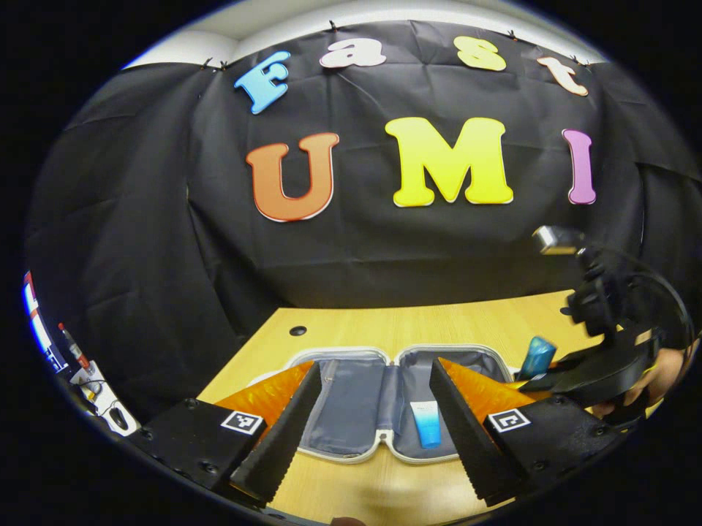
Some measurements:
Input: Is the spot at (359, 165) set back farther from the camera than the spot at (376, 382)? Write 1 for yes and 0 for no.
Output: 1
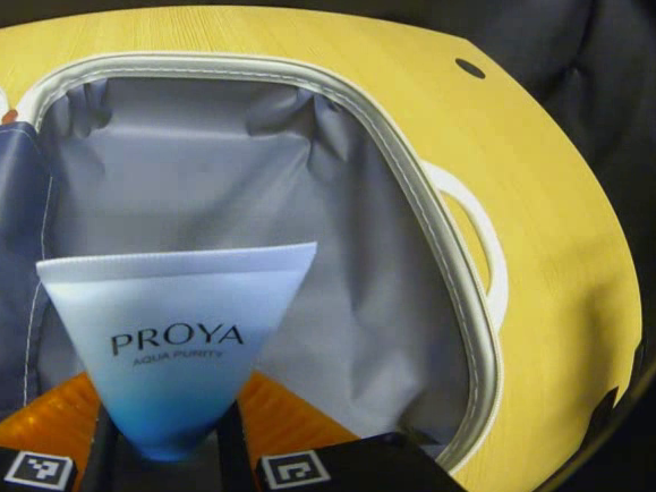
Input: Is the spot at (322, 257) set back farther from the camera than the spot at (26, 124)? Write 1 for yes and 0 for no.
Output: 1
